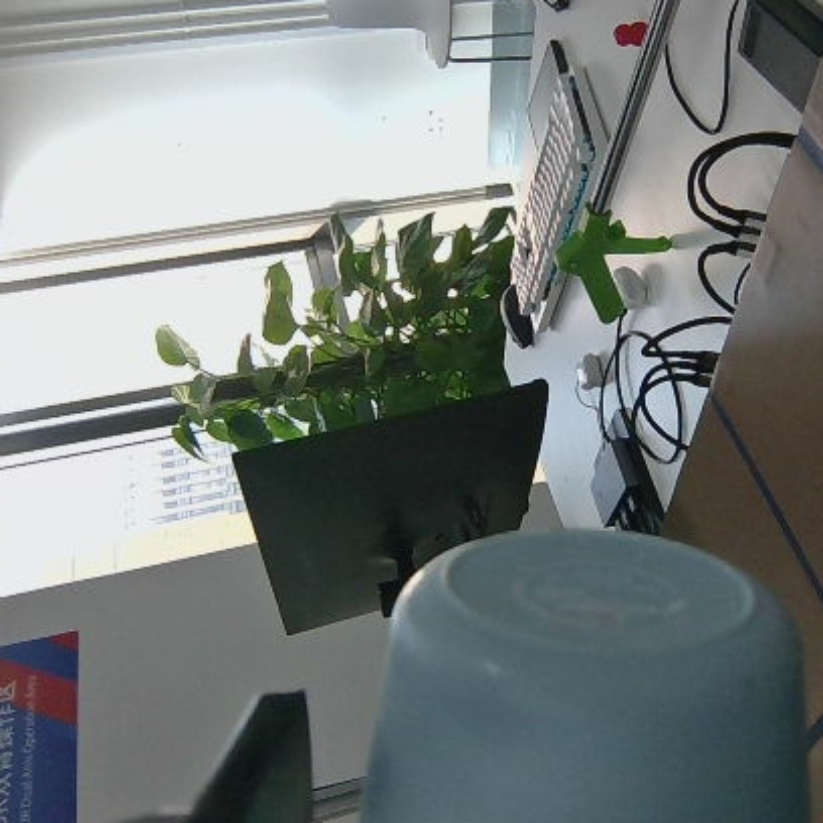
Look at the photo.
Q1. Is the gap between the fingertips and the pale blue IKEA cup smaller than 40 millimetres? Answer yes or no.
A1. No

